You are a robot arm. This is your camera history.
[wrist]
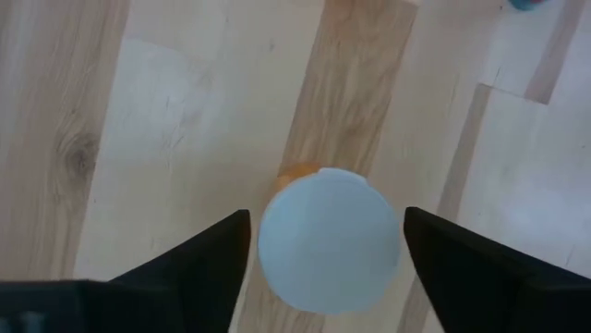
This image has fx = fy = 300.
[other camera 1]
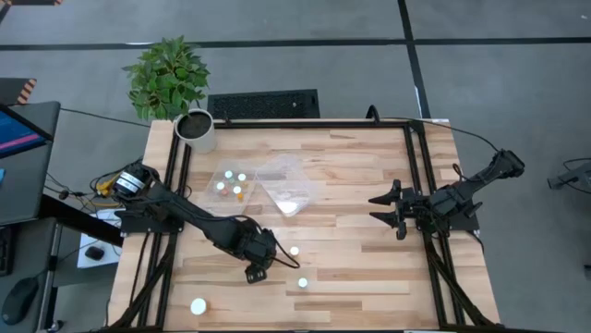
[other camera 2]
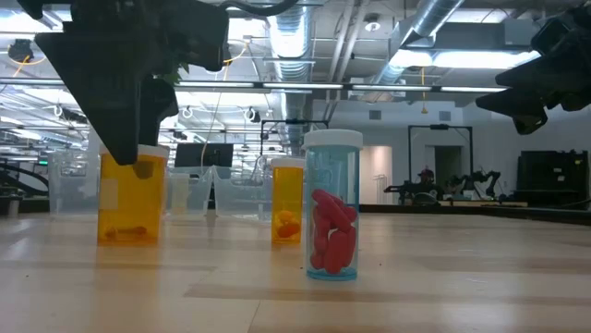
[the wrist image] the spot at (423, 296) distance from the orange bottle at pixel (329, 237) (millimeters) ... 113
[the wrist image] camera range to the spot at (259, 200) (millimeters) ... 153
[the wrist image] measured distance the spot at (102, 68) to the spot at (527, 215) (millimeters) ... 236
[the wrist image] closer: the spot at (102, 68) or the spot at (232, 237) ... spot at (232, 237)
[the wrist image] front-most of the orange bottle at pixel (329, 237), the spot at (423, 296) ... orange bottle at pixel (329, 237)
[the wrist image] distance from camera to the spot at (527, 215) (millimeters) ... 170
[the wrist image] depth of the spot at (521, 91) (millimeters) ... 160
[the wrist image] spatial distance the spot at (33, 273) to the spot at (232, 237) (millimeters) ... 130
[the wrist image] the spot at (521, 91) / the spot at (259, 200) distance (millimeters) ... 152
